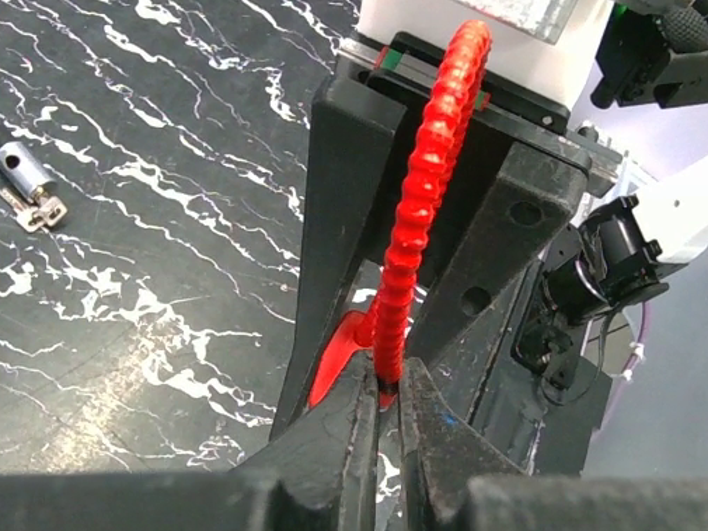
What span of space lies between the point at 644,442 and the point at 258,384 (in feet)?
1.285

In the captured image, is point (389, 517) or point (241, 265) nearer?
point (389, 517)

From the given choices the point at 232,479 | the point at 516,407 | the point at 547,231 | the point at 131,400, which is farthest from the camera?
the point at 516,407

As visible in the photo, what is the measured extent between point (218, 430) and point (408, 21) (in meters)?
0.353

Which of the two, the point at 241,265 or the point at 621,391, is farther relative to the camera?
the point at 621,391

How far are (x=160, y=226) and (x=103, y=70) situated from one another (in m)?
0.159

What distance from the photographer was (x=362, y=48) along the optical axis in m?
0.158

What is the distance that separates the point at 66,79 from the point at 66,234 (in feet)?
0.491

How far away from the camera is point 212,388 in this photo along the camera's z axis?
44.9cm

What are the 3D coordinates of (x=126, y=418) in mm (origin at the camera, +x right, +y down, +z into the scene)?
(-154, 105, 419)

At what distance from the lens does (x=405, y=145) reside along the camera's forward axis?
0.519ft

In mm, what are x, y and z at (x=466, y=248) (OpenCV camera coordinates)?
(30, -4, 162)

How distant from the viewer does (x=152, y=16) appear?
23.53 inches

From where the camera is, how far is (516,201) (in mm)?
146

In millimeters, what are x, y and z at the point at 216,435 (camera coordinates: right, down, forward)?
(-97, 121, 435)

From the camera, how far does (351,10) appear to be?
2.355 ft

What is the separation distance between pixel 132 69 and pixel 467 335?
1.266 feet

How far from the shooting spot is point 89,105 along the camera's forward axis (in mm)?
524

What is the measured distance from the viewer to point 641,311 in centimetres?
66.7

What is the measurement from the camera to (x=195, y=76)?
0.583 metres

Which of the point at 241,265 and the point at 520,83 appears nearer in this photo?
the point at 520,83

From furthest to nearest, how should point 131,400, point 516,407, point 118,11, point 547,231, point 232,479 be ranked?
point 118,11 → point 516,407 → point 131,400 → point 547,231 → point 232,479

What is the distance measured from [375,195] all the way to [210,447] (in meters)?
0.324
